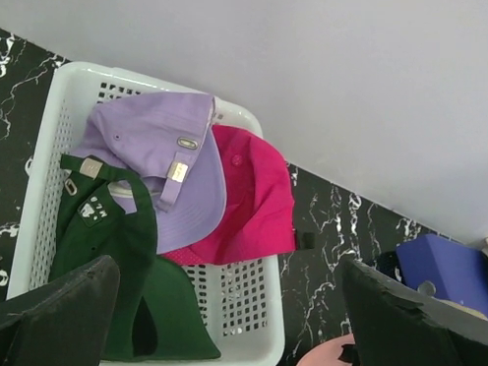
<question>Of the two upright gridlines in a rule-of-thirds overlay, which one, right or left, is closer to the green hat at (157, 324)?</question>
<answer>Left.</answer>
<question>With image rows numbered from the top starting at zero, is the row number of the lavender hat at (154, 134) larger than that of the green hat at (157, 324)?</question>
<answer>No.</answer>
<question>Taking the top-left corner as the origin, which would have the maximum y pixel coordinate, the lavender hat at (154, 134) or the green hat at (157, 324)?</question>
<answer>The green hat.</answer>
